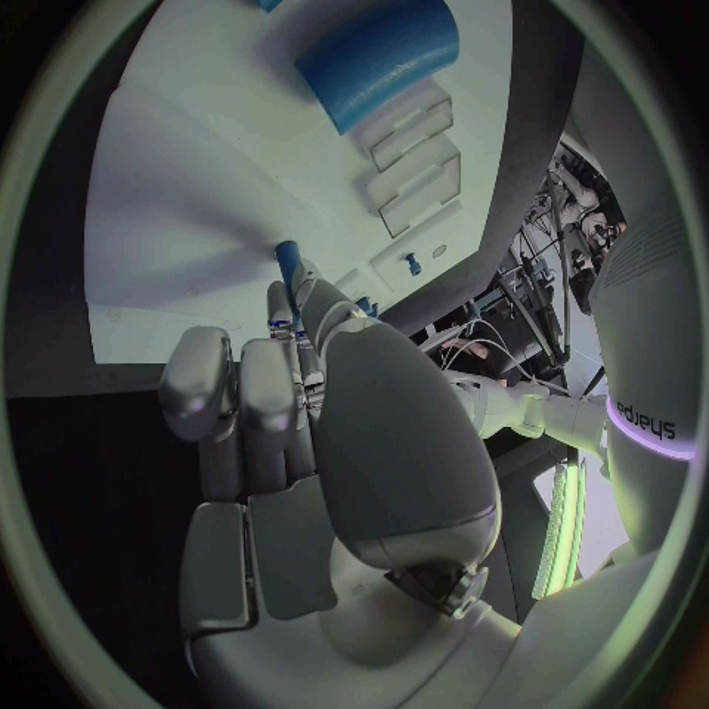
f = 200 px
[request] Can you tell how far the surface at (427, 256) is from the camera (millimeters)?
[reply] roughly 235 mm
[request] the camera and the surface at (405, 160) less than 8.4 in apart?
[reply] yep
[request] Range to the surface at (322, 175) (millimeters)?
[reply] roughly 104 mm
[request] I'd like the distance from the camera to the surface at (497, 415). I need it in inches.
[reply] roughly 13.9 in
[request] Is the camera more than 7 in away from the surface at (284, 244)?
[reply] nope
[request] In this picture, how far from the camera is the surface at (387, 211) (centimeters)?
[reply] roughly 12.8 cm
